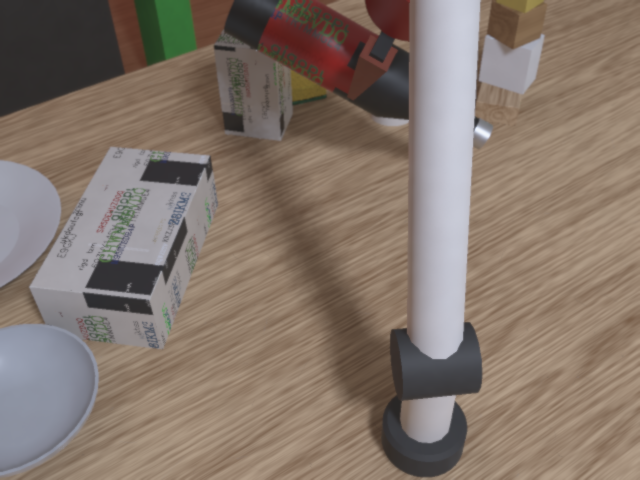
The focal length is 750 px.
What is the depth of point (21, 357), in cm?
72.2
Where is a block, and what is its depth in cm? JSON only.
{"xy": [510, 64], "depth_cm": 97.7}
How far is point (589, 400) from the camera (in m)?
0.693
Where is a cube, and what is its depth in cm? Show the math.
Position in the image: (515, 24)
Edges: (488, 24), (542, 26)
Size in the image = sqrt((542 - 488)**2 + (26 - 24)**2) = 54 px
True size ~ 6.7 cm
Depth = focal length * true size / size in the image = 750 * 6.7 / 54 = 93.1 cm
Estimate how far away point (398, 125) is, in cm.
99.9
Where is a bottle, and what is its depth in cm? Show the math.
Position in the image: (326, 53)
Edges: (310, 80), (345, 16)
Size in the image = sqrt((345 - 310)**2 + (80 - 16)**2) = 73 px
True size ~ 7.4 cm
Depth = focal length * true size / size in the image = 750 * 7.4 / 73 = 76.0 cm
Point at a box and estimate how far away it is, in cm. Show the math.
Position in the image: (252, 90)
Edges: (219, 87), (290, 83)
Size in the image = sqrt((290 - 219)**2 + (87 - 83)**2) = 71 px
True size ~ 9.2 cm
Depth = focal length * true size / size in the image = 750 * 9.2 / 71 = 97.2 cm
